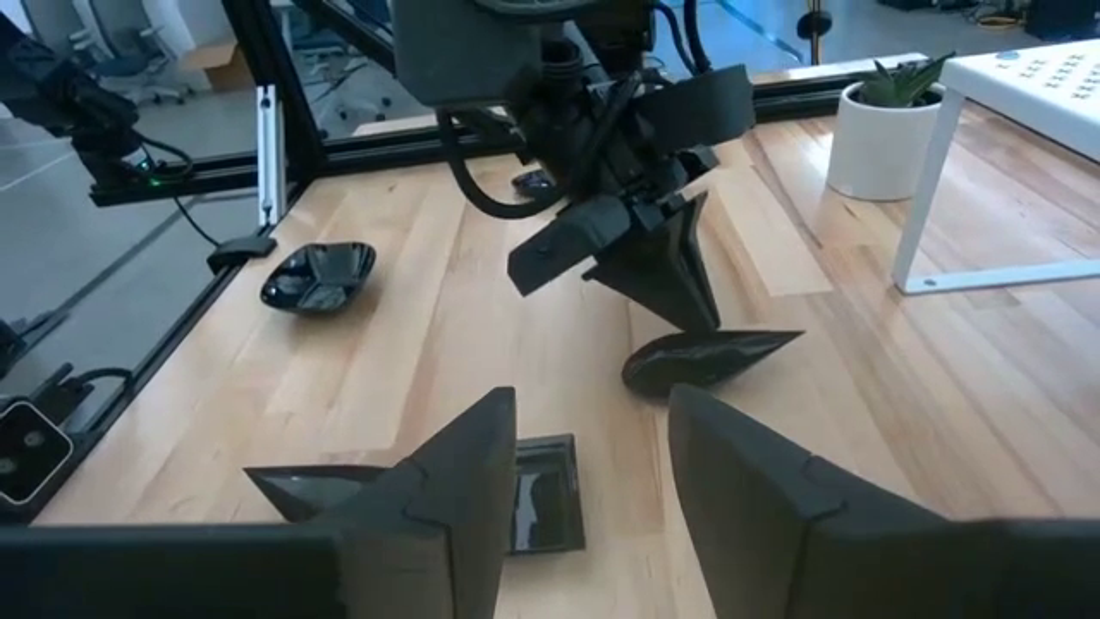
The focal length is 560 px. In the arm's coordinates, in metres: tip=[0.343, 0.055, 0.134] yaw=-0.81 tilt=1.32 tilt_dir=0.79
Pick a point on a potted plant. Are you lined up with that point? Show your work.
Potted plant: pixel (891, 102)
Spot straight below the gripper: below the image
Gap right in the image ≈ 0.247 m
Gap up in the image ≈ 0.358 m
Image right, in the arm's axes = (cos(yaw), sin(yaw)) = (cos(-0.81), sin(-0.81)) = (0.689, -0.724)
Image up, in the arm's axes = (-sin(yaw), cos(yaw)) = (0.724, 0.689)
Move = gap right × image right + gap up × image up = 0.247 × (0.689, -0.724) + 0.358 × (0.724, 0.689) = (0.429, 0.068) m
Goal = tip + move = (0.343, 0.055) + (0.429, 0.068) = (0.772, 0.123) m
Distance to move = √(0.429² + 0.068²) = 0.434 m
Lined up (within 0.02 m)? 0.434 ≥ 0.02, so no
